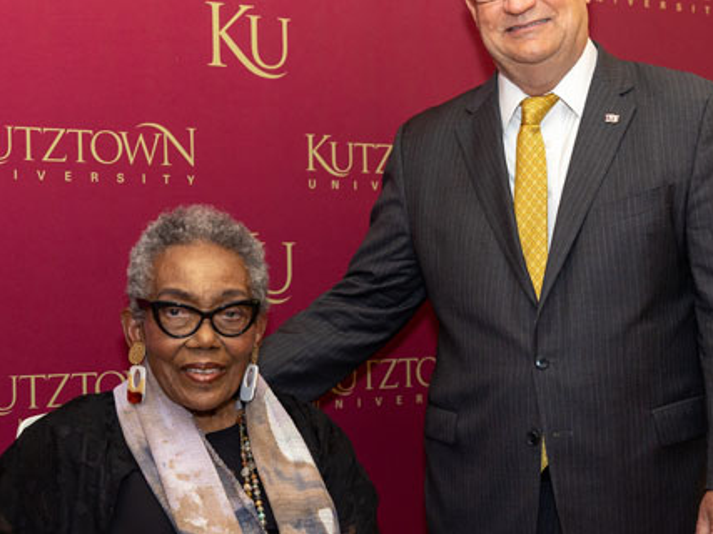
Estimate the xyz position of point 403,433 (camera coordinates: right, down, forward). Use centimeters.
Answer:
(13, 47, 316)

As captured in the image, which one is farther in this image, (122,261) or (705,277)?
(122,261)

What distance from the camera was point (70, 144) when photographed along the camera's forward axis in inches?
106

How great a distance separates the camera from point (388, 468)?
123 inches

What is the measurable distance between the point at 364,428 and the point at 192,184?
0.83 m

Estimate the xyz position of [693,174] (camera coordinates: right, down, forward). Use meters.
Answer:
(0.67, -0.18, 2.19)

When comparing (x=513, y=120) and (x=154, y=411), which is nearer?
(x=154, y=411)

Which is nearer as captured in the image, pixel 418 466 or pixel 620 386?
pixel 620 386

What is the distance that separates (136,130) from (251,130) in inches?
12.1

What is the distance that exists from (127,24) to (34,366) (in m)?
0.87

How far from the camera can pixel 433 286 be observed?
243 cm

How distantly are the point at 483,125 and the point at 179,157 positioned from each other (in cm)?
83

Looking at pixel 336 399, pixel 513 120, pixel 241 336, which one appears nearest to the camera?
pixel 241 336

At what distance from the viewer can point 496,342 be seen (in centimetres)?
226

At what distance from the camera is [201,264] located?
1.99 metres

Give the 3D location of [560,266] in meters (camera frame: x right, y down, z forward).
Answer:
(0.40, 0.00, 2.20)

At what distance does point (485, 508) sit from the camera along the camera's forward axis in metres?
2.28

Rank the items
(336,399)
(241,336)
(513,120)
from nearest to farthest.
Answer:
(241,336) → (513,120) → (336,399)

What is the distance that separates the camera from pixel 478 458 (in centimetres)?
230

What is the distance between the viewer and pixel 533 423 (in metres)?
2.22

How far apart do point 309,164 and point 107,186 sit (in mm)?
552

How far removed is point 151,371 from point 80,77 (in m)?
0.98

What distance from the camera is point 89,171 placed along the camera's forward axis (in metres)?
2.72
